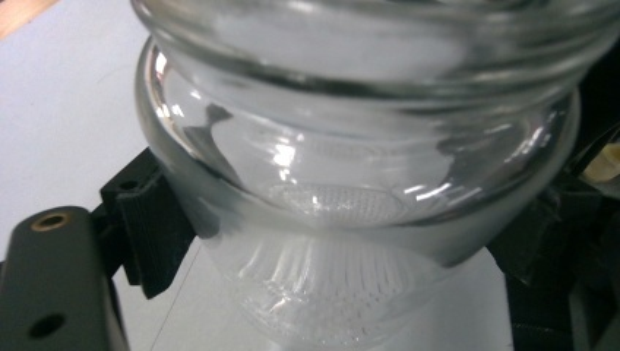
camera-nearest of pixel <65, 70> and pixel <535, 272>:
pixel <535, 272>
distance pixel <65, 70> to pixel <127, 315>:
26.9cm
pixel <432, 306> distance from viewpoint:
19.6cm
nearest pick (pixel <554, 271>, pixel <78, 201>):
pixel <554, 271>
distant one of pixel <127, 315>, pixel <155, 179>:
pixel <127, 315>
